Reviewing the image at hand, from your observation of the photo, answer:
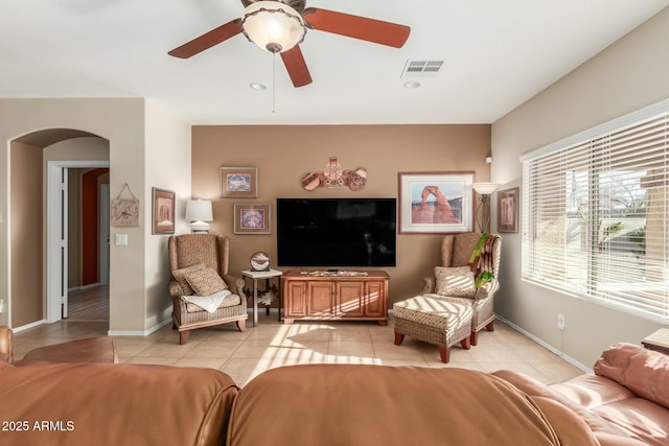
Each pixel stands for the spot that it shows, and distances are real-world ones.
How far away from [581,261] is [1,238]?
6.11 metres

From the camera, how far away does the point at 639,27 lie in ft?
7.47

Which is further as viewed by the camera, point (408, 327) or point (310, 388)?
point (408, 327)

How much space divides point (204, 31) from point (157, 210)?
2205 mm

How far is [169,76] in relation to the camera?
10.1 ft

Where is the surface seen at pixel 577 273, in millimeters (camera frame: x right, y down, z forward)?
(2230, 460, 2922)

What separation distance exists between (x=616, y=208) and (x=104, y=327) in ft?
18.1

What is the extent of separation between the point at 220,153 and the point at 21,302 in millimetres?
2982

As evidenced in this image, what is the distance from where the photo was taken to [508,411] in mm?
526

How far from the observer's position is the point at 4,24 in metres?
2.27

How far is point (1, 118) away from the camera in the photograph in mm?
3627

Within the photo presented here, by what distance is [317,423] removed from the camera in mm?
503

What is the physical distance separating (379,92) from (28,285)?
4.79 m

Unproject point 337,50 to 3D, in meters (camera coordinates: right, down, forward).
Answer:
(0.02, -1.42, 2.62)

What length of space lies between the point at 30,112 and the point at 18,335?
2.57 meters

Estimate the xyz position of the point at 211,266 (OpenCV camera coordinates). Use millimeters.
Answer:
(-1576, 563, 4086)

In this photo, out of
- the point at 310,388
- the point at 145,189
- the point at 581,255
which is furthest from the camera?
the point at 145,189

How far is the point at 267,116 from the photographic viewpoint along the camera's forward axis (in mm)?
4258

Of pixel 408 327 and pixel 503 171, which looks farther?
pixel 503 171

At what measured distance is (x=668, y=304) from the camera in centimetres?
208

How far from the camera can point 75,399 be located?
1.76 feet

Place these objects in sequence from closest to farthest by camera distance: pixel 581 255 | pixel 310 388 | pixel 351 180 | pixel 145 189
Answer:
pixel 310 388, pixel 581 255, pixel 145 189, pixel 351 180
